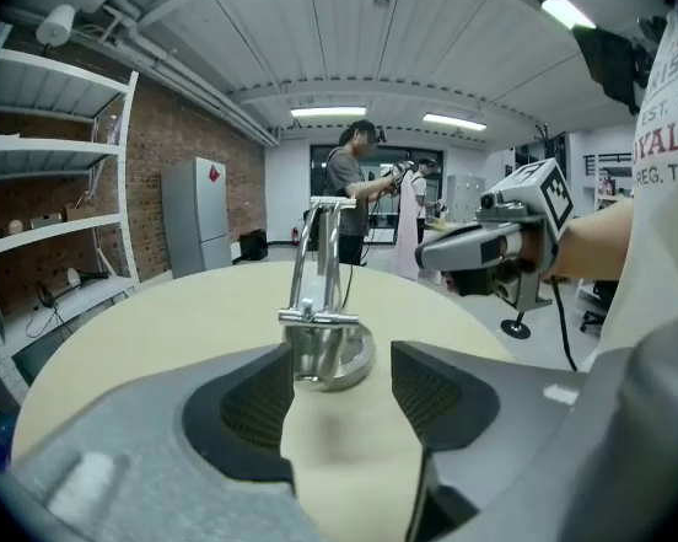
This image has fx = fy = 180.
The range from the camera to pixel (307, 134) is 361.5 cm.
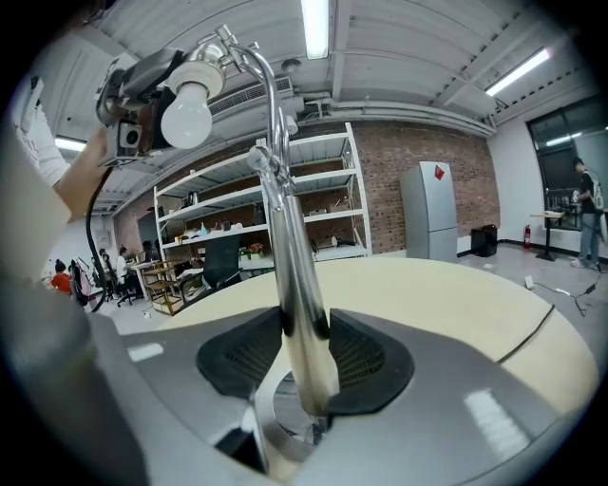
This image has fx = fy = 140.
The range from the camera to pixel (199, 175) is 147.9 cm.
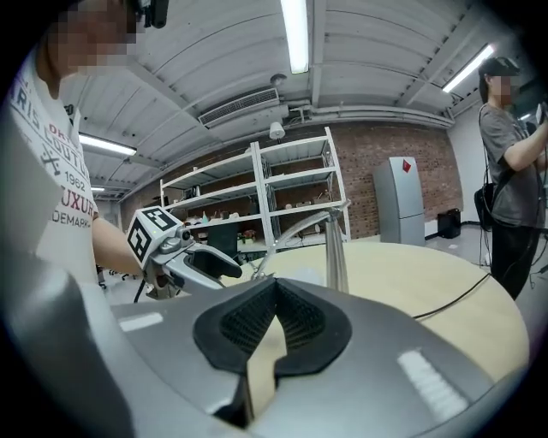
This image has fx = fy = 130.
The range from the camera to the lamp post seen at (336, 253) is 16.9 cm.
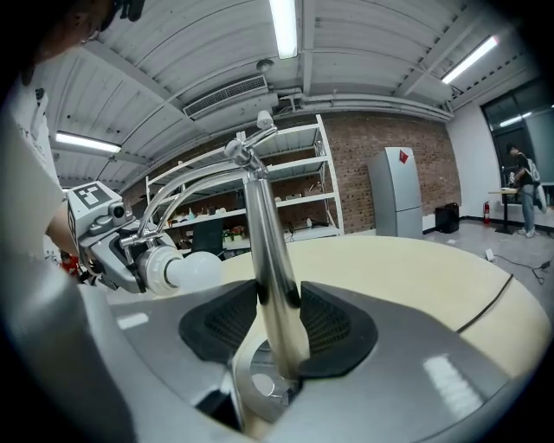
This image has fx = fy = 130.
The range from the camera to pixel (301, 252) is 60.3 cm.
